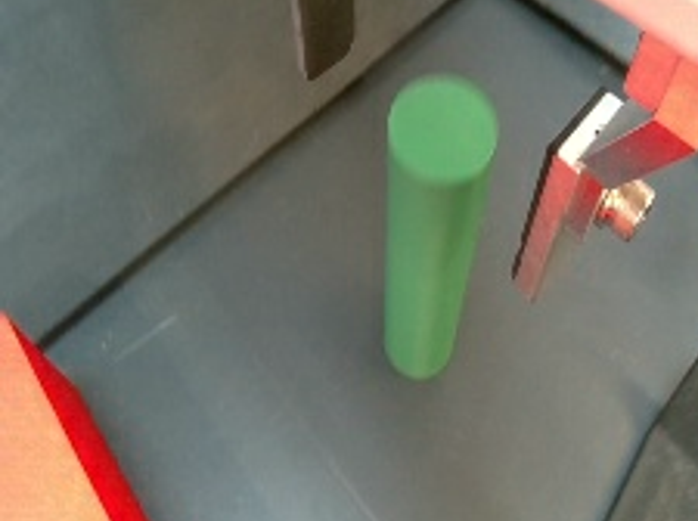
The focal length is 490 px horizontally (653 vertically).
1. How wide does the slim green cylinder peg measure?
2.9cm
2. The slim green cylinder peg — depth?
14.2cm
